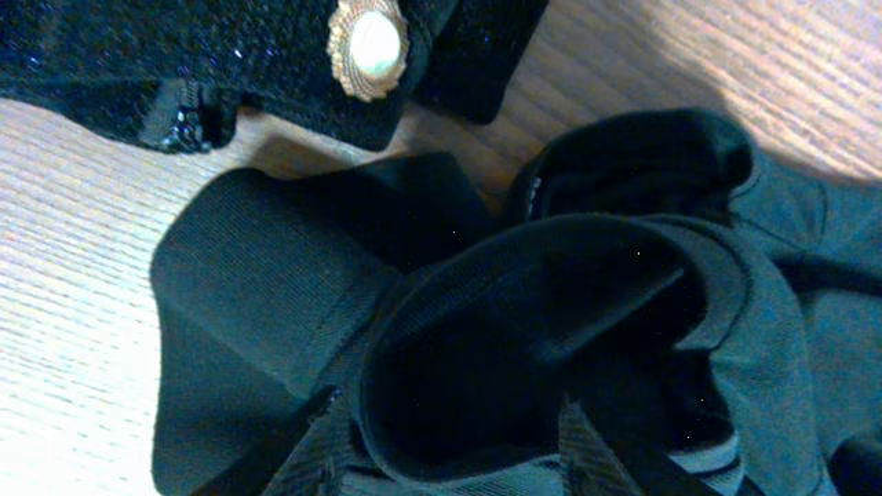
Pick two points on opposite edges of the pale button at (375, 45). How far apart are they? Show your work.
True span ~ 1.1 cm
Edge pixels: (350, 45), (400, 45)
Span in pixels = 400 - 350 = 50 px
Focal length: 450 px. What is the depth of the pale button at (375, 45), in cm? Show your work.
Distance from the camera = focal length * true span / span in pixels = 450 * 1.1 / 50 = 9.9 cm
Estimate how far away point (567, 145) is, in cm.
16.8
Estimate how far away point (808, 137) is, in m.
0.187
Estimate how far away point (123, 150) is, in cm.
15.9
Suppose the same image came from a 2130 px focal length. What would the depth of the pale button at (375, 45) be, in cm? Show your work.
Distance from the camera = focal length * true span / span in pixels = 2130 * 1.1 / 50 = 46.9 cm
